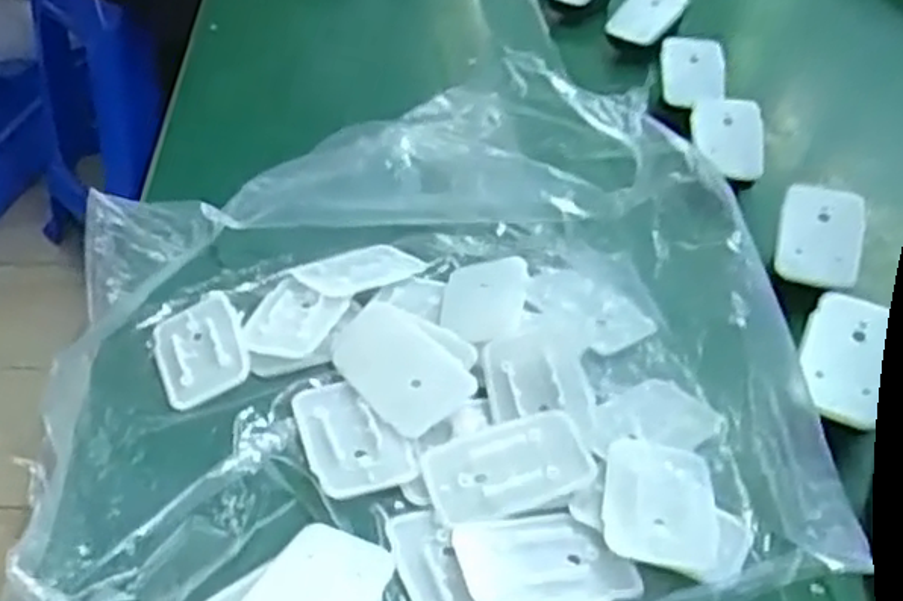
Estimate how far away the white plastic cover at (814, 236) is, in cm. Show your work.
Edges: (828, 188), (812, 287)
True span ≈ 5.3 cm
Span in the image = √((828 − 812)² + (287 − 188)²) = 100 px
Focal length ≈ 960 px
Distance = focal length × true span ÷ span in the image = 960 × 5.3 ÷ 100 = 50.9 cm
